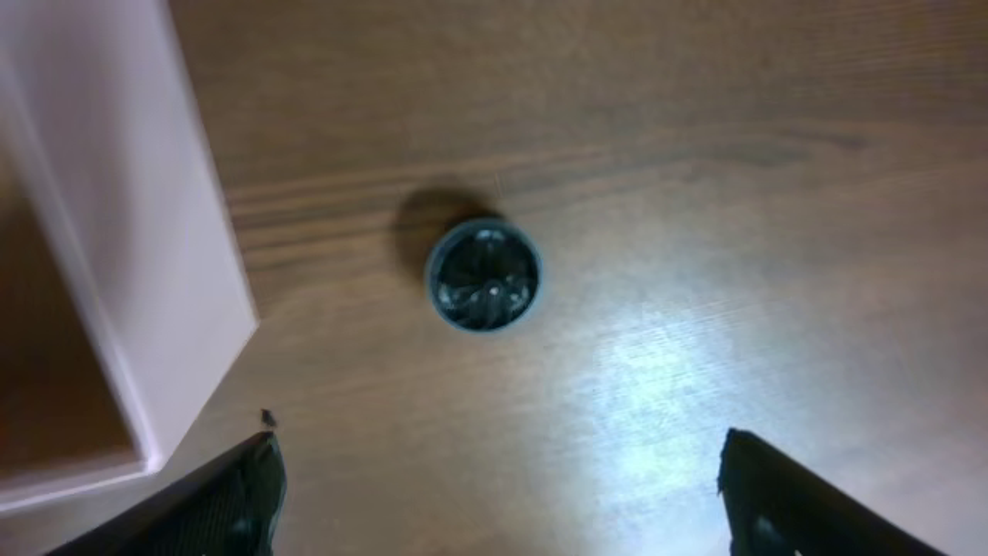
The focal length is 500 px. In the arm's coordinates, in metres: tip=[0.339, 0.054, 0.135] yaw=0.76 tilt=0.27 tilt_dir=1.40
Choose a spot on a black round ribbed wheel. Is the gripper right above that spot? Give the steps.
Black round ribbed wheel: at (485, 263)
Spot straight below the gripper: (427, 280)
Error right in the picture ≈ 0.025 m
Error up in the picture ≈ 0.007 m
Picture right, in the arm's axes = (cos(yaw), sin(yaw)) = (cos(0.76), sin(0.76)) = (0.725, 0.689)
Picture up, in the arm's axes = (-sin(yaw), cos(yaw)) = (-0.689, 0.725)
Move = error right × picture right + error up × picture up = 0.025 × (0.725, 0.689) + 0.007 × (-0.689, 0.725) = (0.013, 0.022) m
Goal = tip + move = (0.339, 0.054) + (0.013, 0.022) = (0.352, 0.076) m
Length of the move = √(0.013² + 0.022²) = 0.026 m
Lined up (within 0.02 m)? 0.026 ≥ 0.02, so no
